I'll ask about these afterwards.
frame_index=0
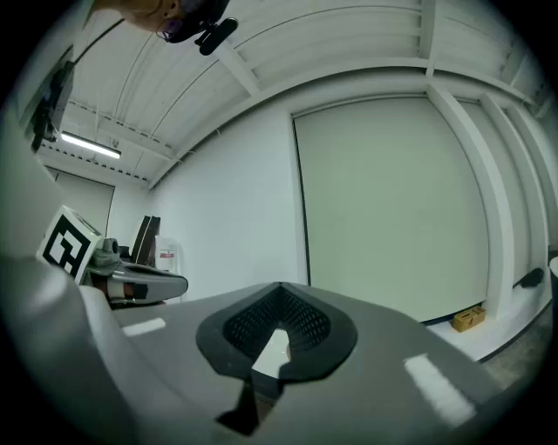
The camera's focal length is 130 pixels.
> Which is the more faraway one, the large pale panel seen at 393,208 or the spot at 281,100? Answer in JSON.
{"answer": "spot at 281,100"}
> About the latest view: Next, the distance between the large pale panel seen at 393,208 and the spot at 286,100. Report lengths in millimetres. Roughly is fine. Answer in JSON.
{"answer_mm": 1443}
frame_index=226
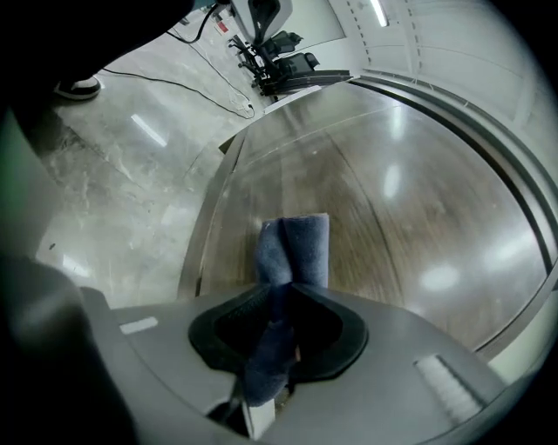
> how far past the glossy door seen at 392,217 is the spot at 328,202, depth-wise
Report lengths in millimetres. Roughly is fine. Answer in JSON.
{"answer_mm": 44}
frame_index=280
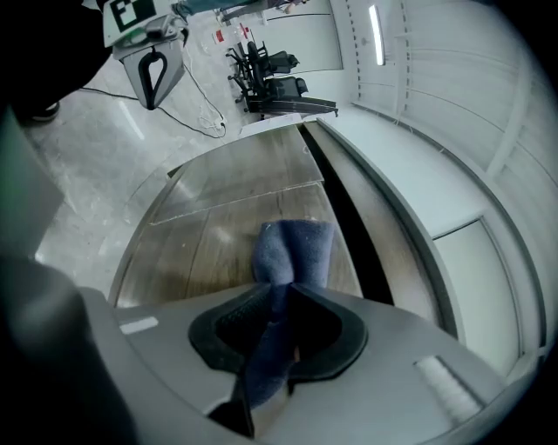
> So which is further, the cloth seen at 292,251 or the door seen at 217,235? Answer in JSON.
{"answer": "door"}
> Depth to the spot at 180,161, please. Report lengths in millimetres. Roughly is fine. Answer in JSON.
{"answer_mm": 640}
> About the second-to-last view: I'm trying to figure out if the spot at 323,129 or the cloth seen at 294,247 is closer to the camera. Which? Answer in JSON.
{"answer": "cloth seen at 294,247"}
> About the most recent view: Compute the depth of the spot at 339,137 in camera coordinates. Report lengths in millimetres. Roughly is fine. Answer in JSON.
{"answer_mm": 276}
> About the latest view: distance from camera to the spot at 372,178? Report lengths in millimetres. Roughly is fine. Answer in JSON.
{"answer_mm": 177}
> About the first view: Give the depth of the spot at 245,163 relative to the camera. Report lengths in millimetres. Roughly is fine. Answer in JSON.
{"answer_mm": 1180}
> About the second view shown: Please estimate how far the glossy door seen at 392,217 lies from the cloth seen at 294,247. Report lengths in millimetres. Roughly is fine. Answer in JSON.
{"answer_mm": 99}
